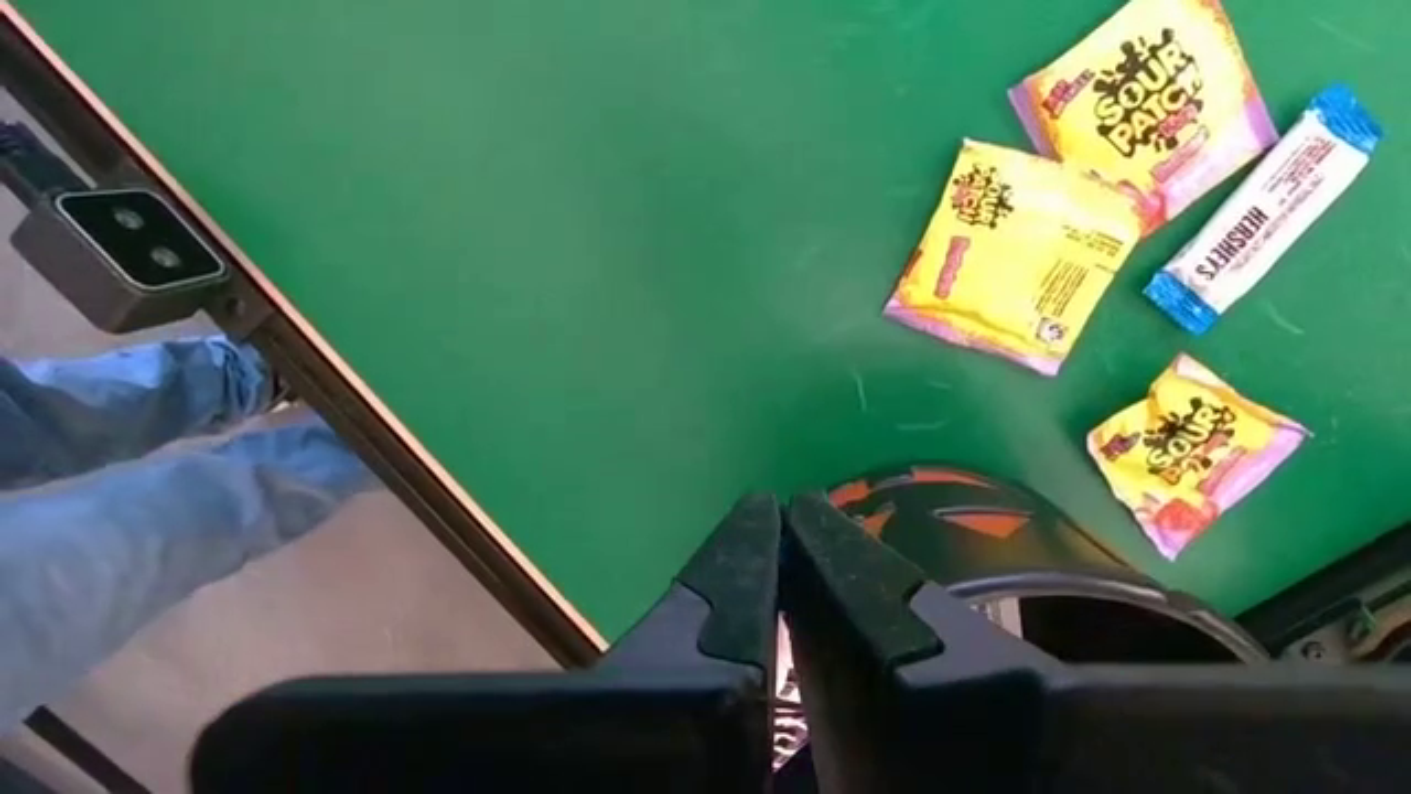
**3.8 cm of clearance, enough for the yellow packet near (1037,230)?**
nope

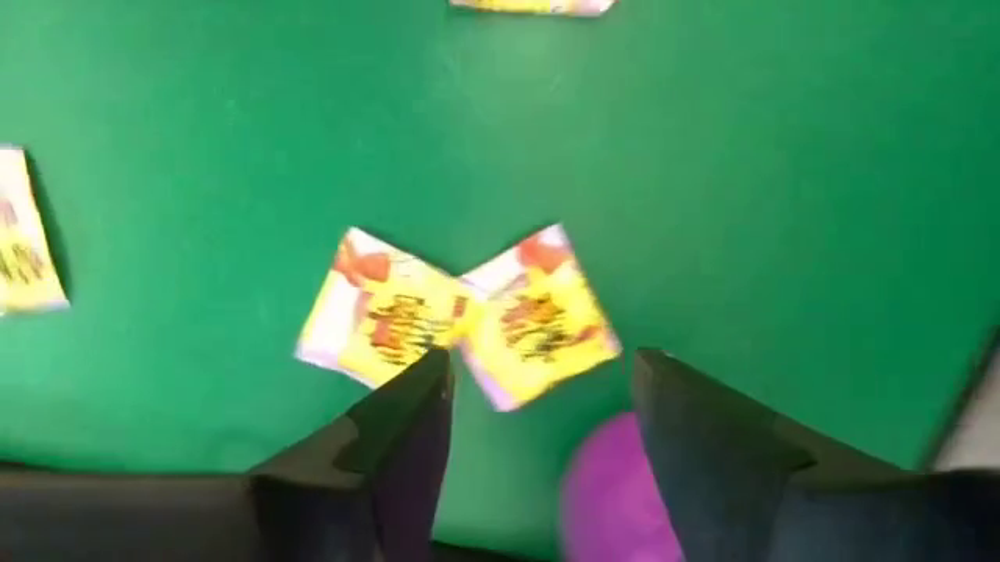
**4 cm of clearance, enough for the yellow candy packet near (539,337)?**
nope

